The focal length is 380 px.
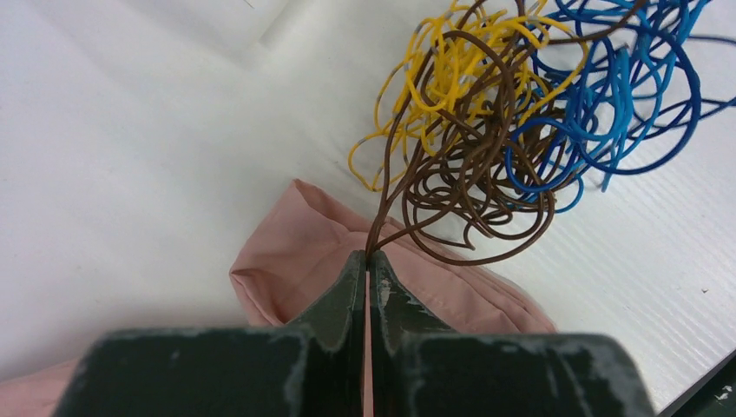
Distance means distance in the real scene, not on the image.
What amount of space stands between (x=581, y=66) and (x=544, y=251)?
0.087 metres

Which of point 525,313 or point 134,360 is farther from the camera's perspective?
point 525,313

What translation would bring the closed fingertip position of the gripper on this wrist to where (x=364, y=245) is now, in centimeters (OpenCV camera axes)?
(-0.3, -0.2, 3.1)

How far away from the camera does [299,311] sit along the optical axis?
19.3 centimetres

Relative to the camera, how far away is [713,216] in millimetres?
178

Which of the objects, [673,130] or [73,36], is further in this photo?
[73,36]

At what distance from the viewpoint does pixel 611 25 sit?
16.3cm

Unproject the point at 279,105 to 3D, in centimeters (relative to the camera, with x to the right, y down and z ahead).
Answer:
(-4.7, -5.2, 18.9)

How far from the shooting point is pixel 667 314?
0.614ft

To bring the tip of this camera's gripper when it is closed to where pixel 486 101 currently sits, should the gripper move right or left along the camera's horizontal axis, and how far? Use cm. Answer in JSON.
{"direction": "right", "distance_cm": 4.5}

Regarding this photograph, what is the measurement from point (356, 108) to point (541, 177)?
9.1 cm

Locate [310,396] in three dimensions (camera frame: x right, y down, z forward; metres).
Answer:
(-0.006, 0.017, 0.035)

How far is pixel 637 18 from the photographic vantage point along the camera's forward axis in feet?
0.532

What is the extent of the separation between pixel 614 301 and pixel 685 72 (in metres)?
0.110

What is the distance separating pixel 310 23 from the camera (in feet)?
0.594

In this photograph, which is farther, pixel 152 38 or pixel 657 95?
pixel 152 38

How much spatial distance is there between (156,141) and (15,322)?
0.483 feet

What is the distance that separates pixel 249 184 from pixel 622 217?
188 millimetres

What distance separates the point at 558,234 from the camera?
185 mm

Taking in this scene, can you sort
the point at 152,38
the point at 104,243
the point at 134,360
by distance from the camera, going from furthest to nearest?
1. the point at 104,243
2. the point at 152,38
3. the point at 134,360

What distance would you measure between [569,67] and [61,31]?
0.839 ft

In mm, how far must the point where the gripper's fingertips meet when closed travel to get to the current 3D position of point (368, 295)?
50

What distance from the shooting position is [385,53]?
0.589 feet

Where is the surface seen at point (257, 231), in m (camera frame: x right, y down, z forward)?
(-0.056, 0.010, 0.181)

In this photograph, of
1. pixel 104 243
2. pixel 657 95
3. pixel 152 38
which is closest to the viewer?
pixel 657 95

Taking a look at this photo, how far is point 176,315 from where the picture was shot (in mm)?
213

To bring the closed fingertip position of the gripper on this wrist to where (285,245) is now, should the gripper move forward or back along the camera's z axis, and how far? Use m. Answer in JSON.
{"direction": "forward", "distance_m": 0.031}
